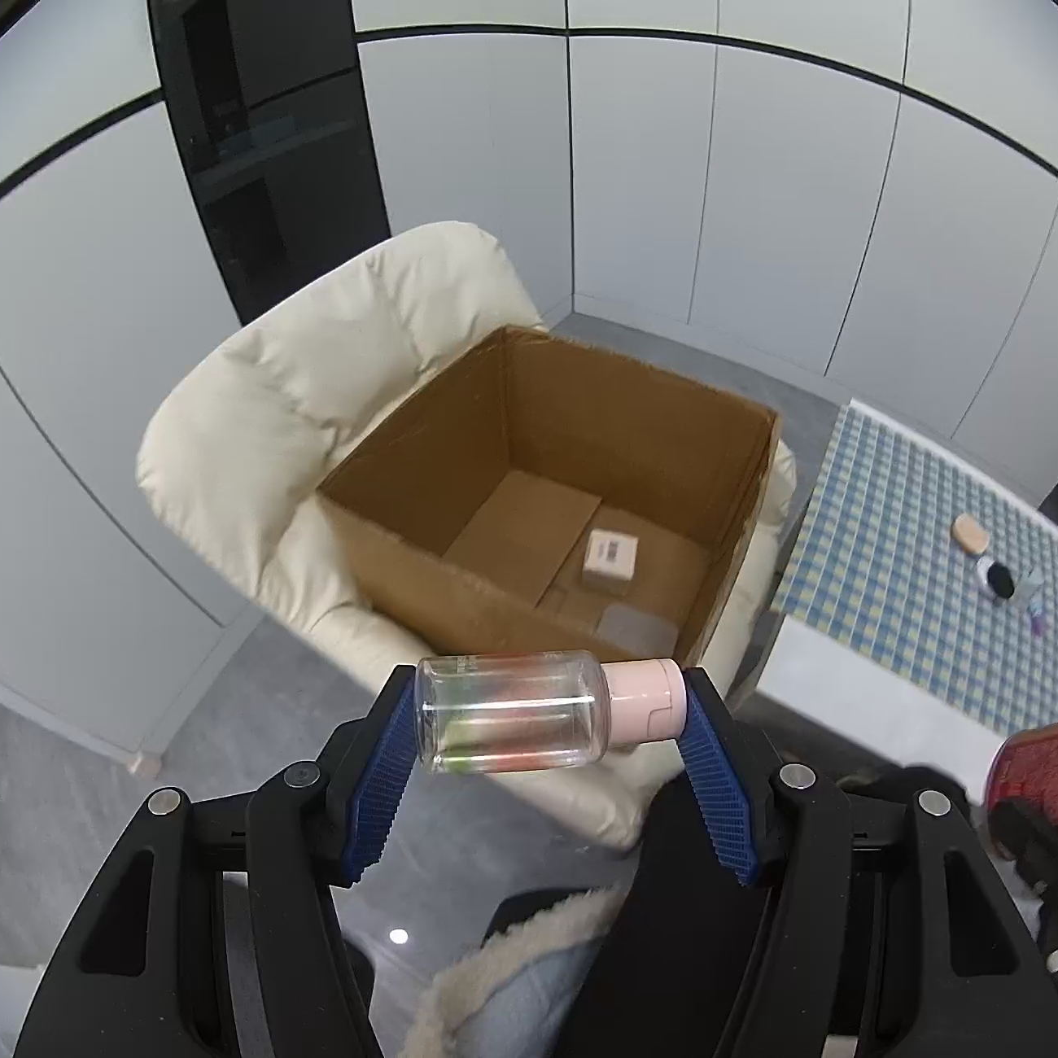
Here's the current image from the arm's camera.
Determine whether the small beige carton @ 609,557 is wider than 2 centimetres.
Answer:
Yes.
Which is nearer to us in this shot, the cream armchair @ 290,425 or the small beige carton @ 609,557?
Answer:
The cream armchair.
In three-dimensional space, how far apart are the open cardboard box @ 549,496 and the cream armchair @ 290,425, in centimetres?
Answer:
32.0 centimetres.
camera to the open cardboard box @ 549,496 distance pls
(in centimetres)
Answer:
62.2 centimetres.
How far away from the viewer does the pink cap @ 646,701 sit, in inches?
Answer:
4.1 inches.
